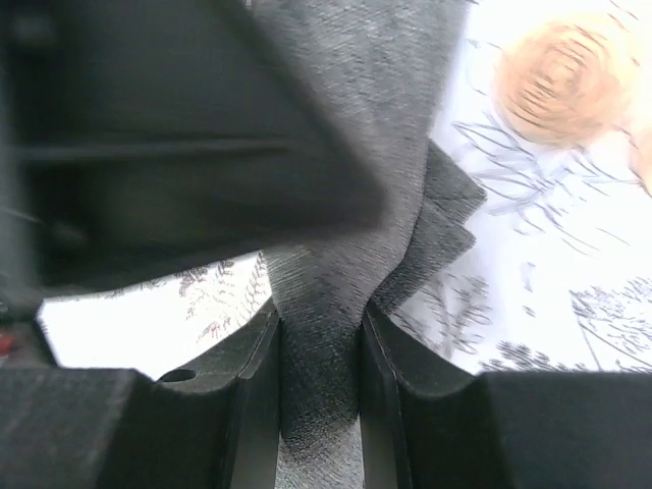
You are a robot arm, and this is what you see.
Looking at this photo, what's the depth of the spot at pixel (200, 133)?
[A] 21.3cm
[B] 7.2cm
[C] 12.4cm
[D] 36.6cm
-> B
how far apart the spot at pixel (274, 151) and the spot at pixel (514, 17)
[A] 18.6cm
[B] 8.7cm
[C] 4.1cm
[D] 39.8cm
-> B
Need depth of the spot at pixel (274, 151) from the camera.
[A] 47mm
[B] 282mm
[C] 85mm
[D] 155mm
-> C
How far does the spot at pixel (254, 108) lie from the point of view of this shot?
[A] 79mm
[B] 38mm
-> A
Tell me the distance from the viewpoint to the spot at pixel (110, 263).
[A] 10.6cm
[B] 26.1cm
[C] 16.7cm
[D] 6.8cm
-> D
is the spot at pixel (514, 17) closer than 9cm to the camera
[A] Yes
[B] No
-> B
